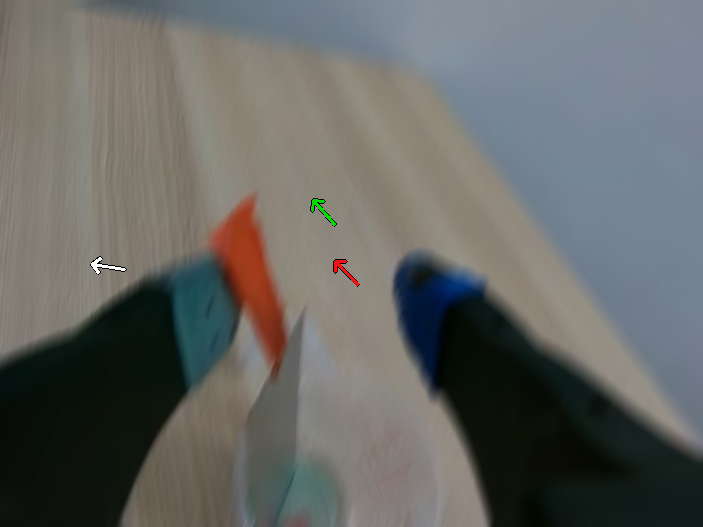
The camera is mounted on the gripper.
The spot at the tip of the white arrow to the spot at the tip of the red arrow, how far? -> 180mm.
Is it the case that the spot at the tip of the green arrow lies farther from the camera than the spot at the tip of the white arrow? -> Yep.
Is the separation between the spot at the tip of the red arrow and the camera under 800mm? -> Yep.
